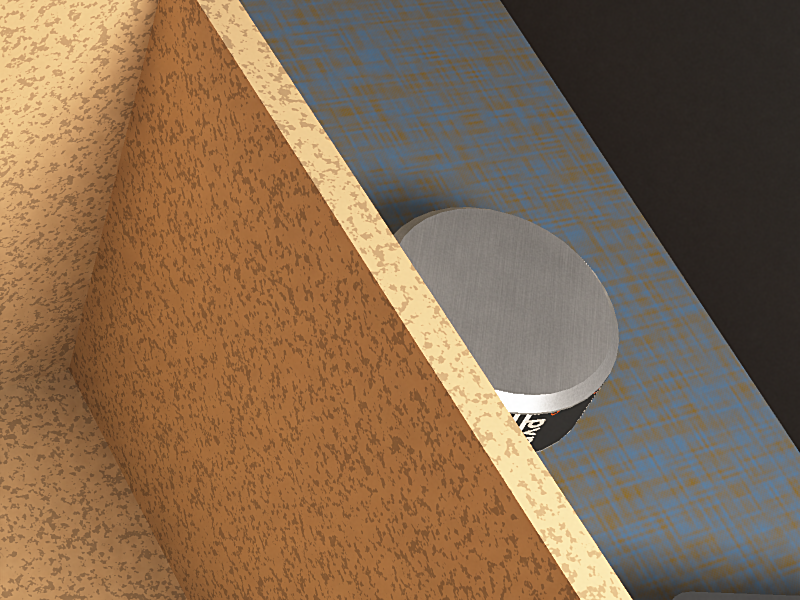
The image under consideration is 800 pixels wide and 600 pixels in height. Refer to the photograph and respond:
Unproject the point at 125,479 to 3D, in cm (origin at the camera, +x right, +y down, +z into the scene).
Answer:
(-8.2, 5.4, 47.6)

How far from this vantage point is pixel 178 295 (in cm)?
41.2

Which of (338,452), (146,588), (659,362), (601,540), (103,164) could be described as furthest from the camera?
(659,362)

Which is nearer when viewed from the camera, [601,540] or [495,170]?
[601,540]

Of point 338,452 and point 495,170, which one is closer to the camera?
point 338,452

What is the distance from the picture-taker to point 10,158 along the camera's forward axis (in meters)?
0.399

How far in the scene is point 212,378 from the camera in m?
0.407

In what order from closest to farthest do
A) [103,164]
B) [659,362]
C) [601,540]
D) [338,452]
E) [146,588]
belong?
[338,452] < [103,164] < [146,588] < [601,540] < [659,362]

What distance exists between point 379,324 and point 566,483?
213 millimetres

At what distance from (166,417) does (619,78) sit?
355 mm

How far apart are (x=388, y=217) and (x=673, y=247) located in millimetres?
183

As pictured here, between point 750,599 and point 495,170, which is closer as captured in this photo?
point 750,599

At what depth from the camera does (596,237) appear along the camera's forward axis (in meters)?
0.606

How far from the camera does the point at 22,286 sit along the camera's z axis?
44.6cm

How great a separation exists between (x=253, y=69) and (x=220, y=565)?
14.6cm

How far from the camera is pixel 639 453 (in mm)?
546

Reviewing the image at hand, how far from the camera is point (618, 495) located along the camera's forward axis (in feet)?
1.746

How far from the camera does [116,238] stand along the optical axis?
1.436ft

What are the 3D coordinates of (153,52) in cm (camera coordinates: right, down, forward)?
(-6.0, -6.0, 39.0)

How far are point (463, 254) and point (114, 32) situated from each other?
18.0cm

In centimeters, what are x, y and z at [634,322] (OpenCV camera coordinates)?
(8.6, 0.8, 58.4)

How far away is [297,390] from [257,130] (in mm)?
61

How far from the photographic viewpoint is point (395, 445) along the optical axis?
338 millimetres
